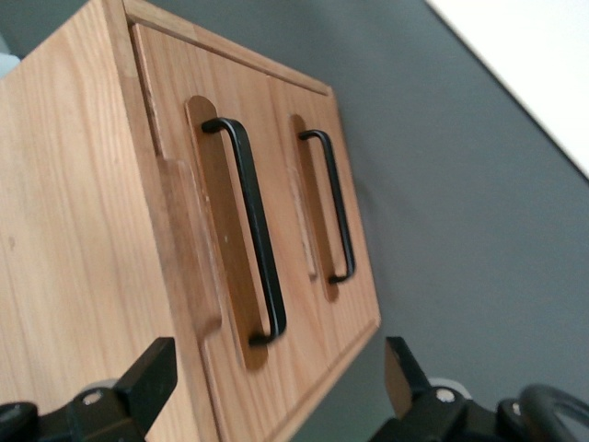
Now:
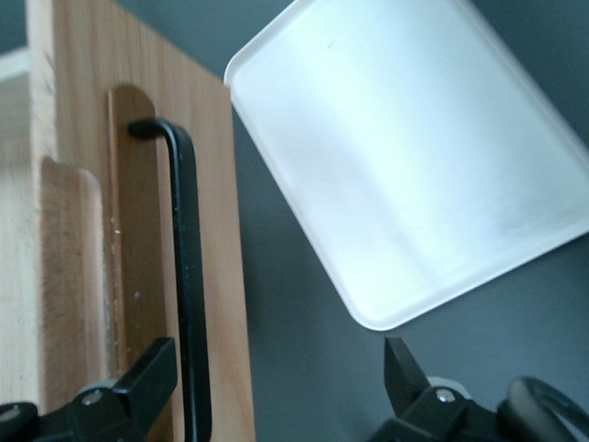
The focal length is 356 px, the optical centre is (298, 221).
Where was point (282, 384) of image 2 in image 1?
[532, 306]
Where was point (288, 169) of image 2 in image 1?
[523, 66]
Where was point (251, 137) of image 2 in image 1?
[466, 39]
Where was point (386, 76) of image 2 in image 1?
out of view
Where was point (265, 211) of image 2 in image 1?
[493, 121]
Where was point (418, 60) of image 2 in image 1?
out of view
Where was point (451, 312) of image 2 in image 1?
out of view
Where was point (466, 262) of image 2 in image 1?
out of view
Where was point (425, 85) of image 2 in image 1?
out of view
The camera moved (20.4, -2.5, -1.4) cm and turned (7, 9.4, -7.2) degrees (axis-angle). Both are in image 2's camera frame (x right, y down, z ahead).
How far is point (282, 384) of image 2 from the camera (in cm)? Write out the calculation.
In image 1: (532, 306)
Lens distortion: small
Corrected for the turn = (532, 306) rotated by (-7, -9.4, 7.2) degrees = (449, 368)
Shift in x = 449 − 282 = 167 px
Pixels from centre = 449 − 298 = 151 px
Depth = (focal length × move right − pixels from centre × move ahead) / shift = (356 × 20.4 − 151 × (-1.4)) / 167 = (7262.4 − (-211.4)) / 167 = 7473.8 / 167 = 44.8 cm
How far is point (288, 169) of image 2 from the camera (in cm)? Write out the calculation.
In image 1: (523, 66)
Lens distortion: small
Corrected for the turn = (523, 66) rotated by (-7, -9.4, 7.2) degrees = (454, 148)
Shift in x = 454 − 288 = 166 px
Pixels from centre = 454 − 298 = 156 px
Depth = (focal length × move right − pixels from centre × move ahead) / shift = (356 × 20.4 − 156 × (-1.4)) / 166 = (7262.4 − (-218.4)) / 166 = 7480.8 / 166 = 45.1 cm
